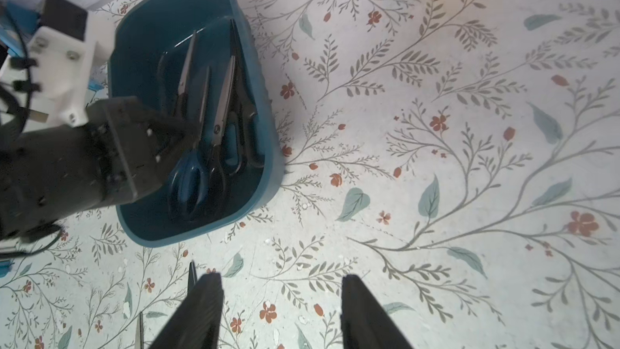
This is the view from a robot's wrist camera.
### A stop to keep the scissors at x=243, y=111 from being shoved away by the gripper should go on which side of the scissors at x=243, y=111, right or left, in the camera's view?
Left.

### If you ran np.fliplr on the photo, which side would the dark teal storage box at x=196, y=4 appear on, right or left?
Right.

